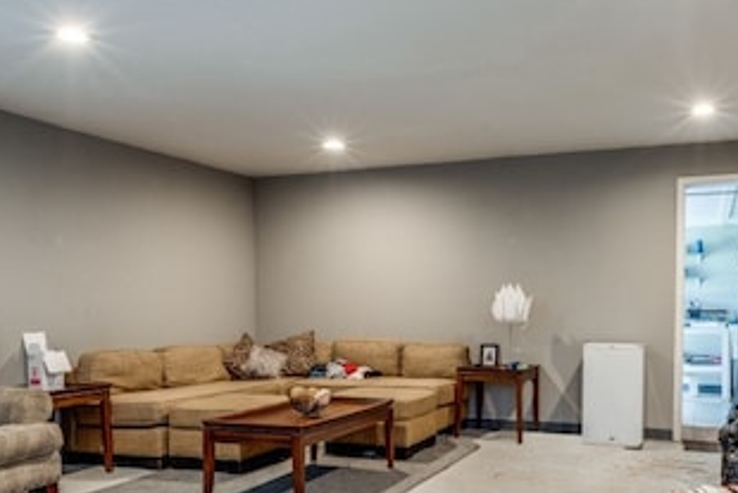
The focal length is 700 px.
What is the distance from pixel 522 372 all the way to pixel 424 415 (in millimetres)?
881

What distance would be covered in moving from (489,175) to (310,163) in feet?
5.43

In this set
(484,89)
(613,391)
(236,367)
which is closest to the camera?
(484,89)

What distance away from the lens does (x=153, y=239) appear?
20.2 ft

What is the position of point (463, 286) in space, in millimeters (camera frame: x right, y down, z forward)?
(878, 380, 6299)

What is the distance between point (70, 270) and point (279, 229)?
2.28 metres

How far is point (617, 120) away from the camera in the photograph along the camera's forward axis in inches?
193

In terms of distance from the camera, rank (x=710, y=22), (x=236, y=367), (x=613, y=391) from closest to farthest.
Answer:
(x=710, y=22), (x=613, y=391), (x=236, y=367)

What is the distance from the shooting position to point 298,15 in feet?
10.8

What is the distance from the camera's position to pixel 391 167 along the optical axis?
264 inches

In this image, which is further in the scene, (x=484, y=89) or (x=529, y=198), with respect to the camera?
(x=529, y=198)

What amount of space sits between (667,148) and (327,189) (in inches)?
126

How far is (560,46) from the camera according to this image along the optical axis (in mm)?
3537

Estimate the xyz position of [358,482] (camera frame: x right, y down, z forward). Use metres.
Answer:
(-0.05, 1.47, 4.27)

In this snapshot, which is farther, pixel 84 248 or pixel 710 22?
pixel 84 248

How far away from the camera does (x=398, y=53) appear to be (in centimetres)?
373

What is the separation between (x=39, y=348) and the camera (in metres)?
4.96

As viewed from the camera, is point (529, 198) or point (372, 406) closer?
point (372, 406)

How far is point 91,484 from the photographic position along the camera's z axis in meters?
4.50

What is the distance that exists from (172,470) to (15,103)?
261cm

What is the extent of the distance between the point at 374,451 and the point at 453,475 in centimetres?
87

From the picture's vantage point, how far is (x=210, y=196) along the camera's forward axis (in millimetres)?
6831

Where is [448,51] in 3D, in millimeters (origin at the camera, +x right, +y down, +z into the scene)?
(429, -997, 3669)
